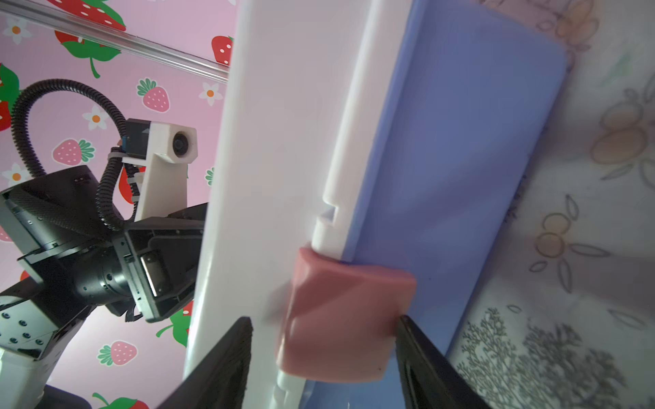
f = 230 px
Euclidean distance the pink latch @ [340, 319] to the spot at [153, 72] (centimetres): 81.3
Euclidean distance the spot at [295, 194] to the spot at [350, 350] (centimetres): 6.1
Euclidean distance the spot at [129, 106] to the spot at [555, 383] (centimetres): 87.2
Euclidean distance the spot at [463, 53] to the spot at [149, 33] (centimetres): 76.5
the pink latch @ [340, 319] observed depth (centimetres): 8.6
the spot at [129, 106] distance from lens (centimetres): 62.6
